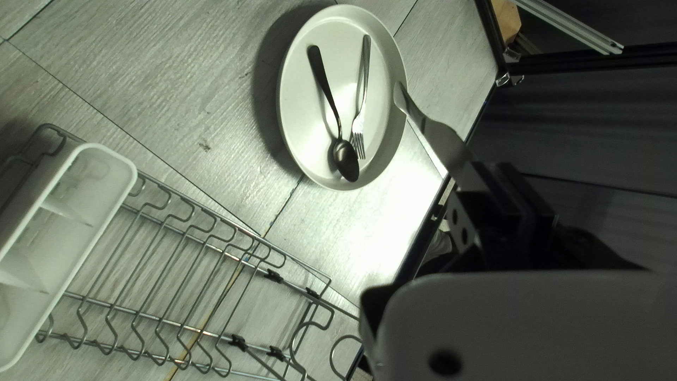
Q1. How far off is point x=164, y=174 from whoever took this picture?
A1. Somewhere near 39.6 centimetres.

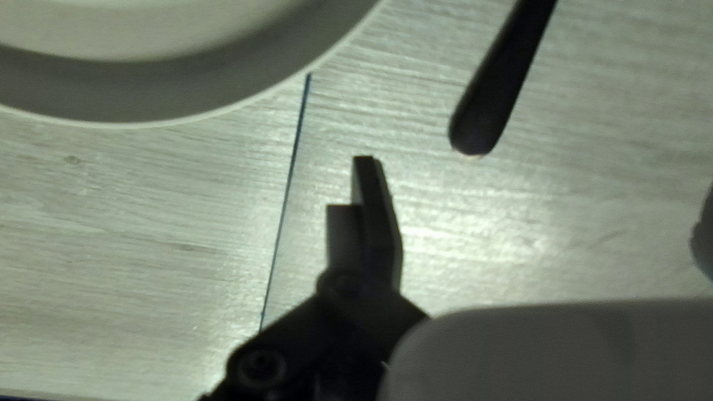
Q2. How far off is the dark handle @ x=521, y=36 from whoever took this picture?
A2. Somewhere near 22.3 centimetres.

